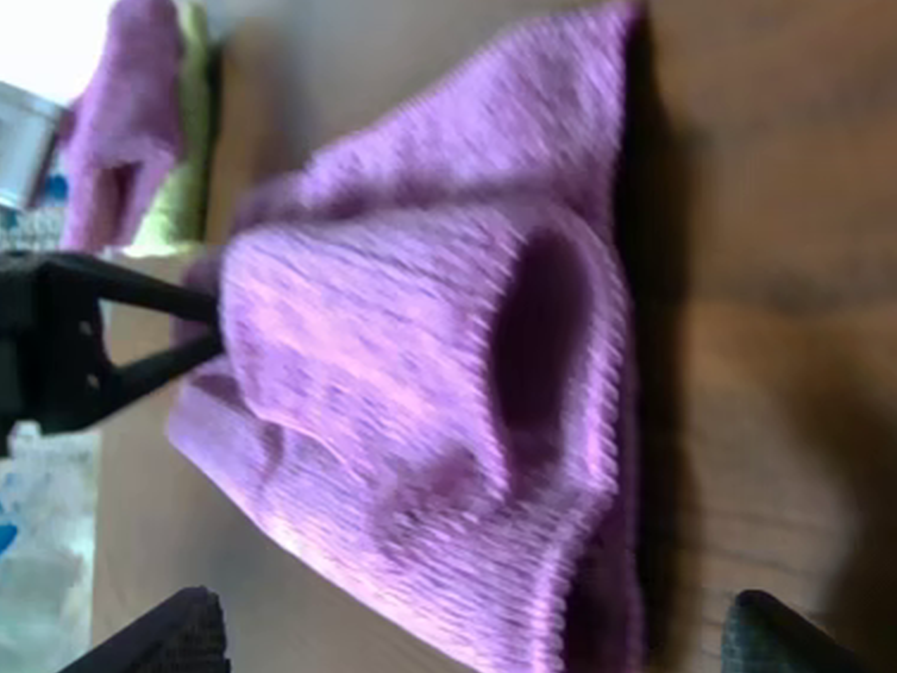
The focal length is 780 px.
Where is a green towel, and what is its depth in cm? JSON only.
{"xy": [170, 234], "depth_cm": 45.0}
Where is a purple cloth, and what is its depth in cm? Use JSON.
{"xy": [122, 131], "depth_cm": 42.2}
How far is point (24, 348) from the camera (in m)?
0.28
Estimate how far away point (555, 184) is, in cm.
14.4
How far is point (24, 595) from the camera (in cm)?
113.7
